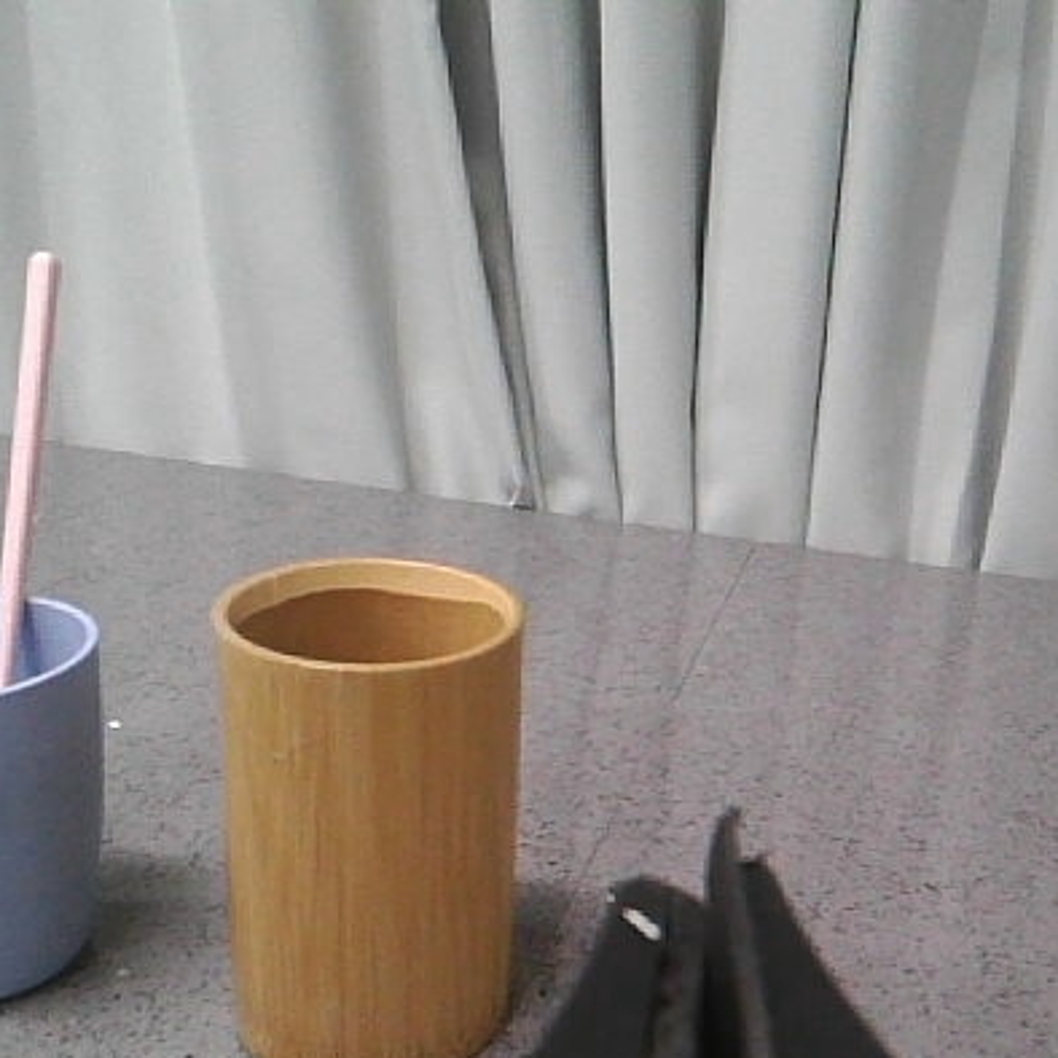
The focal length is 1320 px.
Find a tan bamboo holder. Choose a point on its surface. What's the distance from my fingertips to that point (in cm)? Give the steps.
Where the fingertips would meet: at (707, 976), depth ≈ 11.7 cm
Tan bamboo holder: at (369, 669), depth ≈ 32.4 cm
Ahead = object depth − fingertip depth = 32.4 − 11.7 = 20.7 cm
Right of the fingertips ≈ -7.7 cm
Down from the fingertips ≈ -1.8 cm
Distance = √(ahead² + right² + down²) = √(20.7² + (-7.7)² + (-1.8)²) = 22.2 cm
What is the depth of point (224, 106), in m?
0.801
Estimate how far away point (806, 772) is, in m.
0.561
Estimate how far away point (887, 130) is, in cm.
72.7
